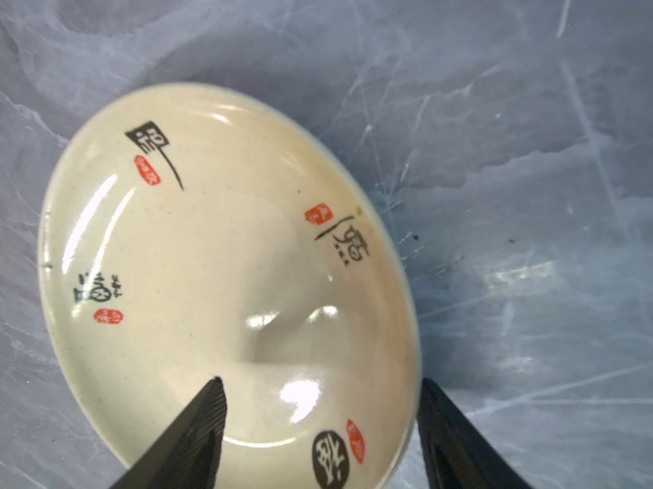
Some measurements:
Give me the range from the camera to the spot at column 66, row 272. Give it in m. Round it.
Around 0.12 m
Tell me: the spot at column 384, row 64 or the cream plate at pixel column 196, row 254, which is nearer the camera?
The spot at column 384, row 64
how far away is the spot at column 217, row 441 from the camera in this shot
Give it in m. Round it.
Around 0.09 m
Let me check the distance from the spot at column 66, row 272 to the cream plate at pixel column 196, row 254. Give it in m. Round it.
Around 0.06 m
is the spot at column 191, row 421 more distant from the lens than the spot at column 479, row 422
No
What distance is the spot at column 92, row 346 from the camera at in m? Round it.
Around 0.13 m
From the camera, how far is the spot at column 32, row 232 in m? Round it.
Around 0.15 m
